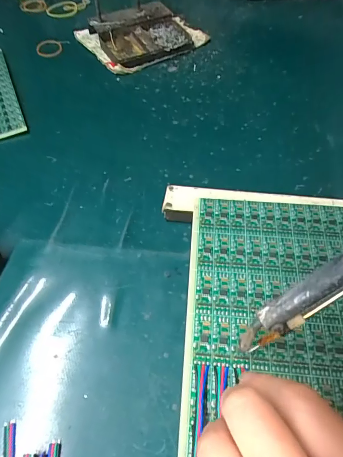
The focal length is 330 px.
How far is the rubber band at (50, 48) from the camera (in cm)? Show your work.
Edge pixels: (38, 43), (69, 43)
True size ≈ 4.2 cm
Size in pixels = 69 - 38 = 31 px
Depth = focal length · true size / size in pixels = 330 · 4.2 / 31 = 44.7 cm
